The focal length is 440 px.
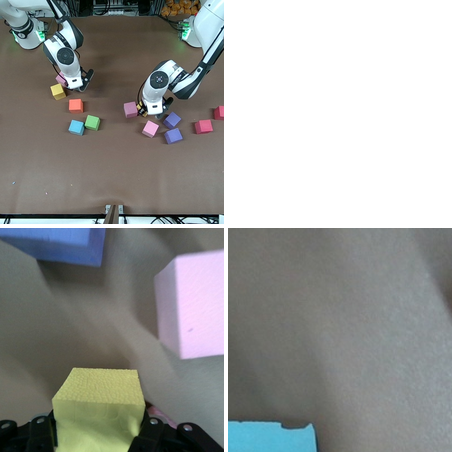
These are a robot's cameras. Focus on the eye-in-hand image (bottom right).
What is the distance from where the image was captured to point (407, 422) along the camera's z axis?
165 millimetres

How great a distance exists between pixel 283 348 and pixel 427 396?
0.055 meters

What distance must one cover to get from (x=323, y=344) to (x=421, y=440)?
0.051 metres

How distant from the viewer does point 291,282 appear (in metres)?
0.153

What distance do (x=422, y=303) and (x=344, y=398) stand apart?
43mm

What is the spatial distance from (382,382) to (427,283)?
0.037 meters

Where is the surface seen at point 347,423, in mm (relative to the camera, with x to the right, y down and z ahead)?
(3, 31, 164)

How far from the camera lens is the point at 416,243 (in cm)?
15.3

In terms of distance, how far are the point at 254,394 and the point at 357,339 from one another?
0.140ft

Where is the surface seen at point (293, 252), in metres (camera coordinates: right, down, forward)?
(-0.016, -0.030, 0.151)

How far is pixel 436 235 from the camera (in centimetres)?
15.3

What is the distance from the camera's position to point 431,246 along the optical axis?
0.505 feet

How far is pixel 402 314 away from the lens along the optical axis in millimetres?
157

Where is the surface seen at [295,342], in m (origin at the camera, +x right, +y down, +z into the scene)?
(-0.016, 0.001, 0.157)

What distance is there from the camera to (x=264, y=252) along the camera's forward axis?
15.0 centimetres

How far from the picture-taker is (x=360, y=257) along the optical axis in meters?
0.153

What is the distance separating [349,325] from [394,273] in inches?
0.90

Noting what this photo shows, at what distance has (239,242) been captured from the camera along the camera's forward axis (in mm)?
149
